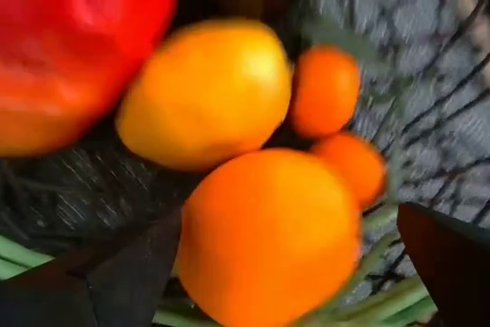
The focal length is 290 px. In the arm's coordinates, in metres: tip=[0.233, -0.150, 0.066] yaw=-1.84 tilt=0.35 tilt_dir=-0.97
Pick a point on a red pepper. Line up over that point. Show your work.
Red pepper: at (52, 63)
Where the gripper would land: (294, 213)
Offset right in the image: about -0.080 m
Offset up in the image: about 0.052 m
Image right, in the arm's axes = (cos(yaw), sin(yaw)) = (cos(-1.84), sin(-1.84)) = (-0.266, -0.964)
Image up, in the arm's axes = (-sin(yaw), cos(yaw)) = (0.964, -0.266)
Move = offset right * image right + offset up * image up = -0.080 * (-0.266, -0.964) + 0.052 * (0.964, -0.266) = (0.071, 0.063) m
Target = tip + move = (0.233, -0.150) + (0.071, 0.063) = (0.304, -0.087) m
Distance to move = sqrt(0.071^2 + 0.063^2) = 0.095 m
Lined up already (within 0.02 m)? 0.095 >= 0.02, so no
